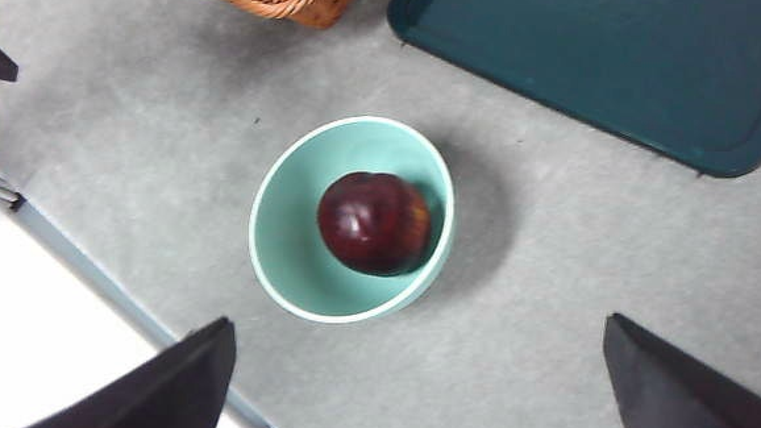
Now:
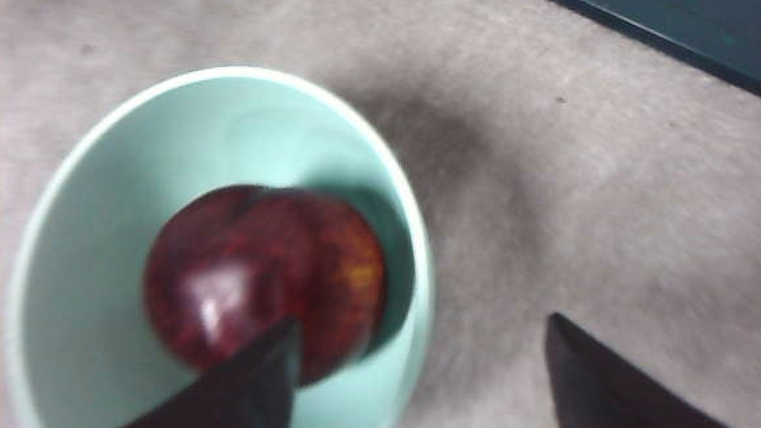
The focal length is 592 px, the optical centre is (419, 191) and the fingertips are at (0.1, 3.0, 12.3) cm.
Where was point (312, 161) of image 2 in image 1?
[392, 168]
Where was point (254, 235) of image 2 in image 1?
[373, 188]
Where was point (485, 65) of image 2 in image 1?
[481, 124]
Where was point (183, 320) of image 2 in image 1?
[340, 224]
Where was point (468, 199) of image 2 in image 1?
[472, 190]
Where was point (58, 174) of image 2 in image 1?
[269, 173]
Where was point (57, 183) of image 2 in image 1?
[268, 177]
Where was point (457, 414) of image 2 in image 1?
[466, 296]
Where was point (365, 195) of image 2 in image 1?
[419, 186]
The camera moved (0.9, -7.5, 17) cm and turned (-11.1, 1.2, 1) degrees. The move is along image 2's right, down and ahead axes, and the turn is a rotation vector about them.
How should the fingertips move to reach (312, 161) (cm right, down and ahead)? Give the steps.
Same point in image 1: (392, 168)
Lens distortion: small
Without the rotation = (392, 168) rotated by (11.1, -1.2, -1) degrees = (377, 51)
Shift in y = 51 - 161 = -110 px
Pixels from centre = 51 - 191 = -140 px
Depth = (focal length * move down - pixels from centre * move ahead) / shift = (592 * (-7.5) - (-140) * 17) / (-110) = (-4440 - (-2380)) / (-110) = -2060 / (-110) = 18.7 cm
Right of the camera = (x - centre x) * depth / focal length = (312 - 419) * 18.7 / 592 = -3.4 cm
Down from the camera = (y - centre y) * depth / focal length = (161 - 191) * 18.7 / 592 = -0.9 cm
Offset = (right, down, depth) - fingertips = (-3.4, -0.9, 18.7) - (0.1, 3.0, 12.3) = (-3.5, -3.9, 6.4) cm
Would the fingertips close on that exact spot? no
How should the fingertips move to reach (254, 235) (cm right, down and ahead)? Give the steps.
Same point in image 1: (373, 188)
Lens distortion: small
Without the rotation = (373, 188) rotated by (11.1, -1.2, -1) degrees = (358, 73)
Shift in y = 73 - 235 = -162 px
Pixels from centre = 73 - 191 = -118 px
Depth = (focal length * move down - pixels from centre * move ahead) / shift = (592 * (-7.5) - (-118) * 17) / (-162) = (-4440 - (-2006)) / (-162) = -2434 / (-162) = 15.0 cm
Right of the camera = (x - centre x) * depth / focal length = (254 - 419) * 15.0 / 592 = -4.2 cm
Down from the camera = (y - centre y) * depth / focal length = (235 - 191) * 15.0 / 592 = 1.1 cm
Offset = (right, down, depth) - fingertips = (-4.2, 1.1, 15.0) - (0.1, 3.0, 12.3) = (-4.3, -1.9, 2.7) cm
Would the fingertips close on that exact spot? no
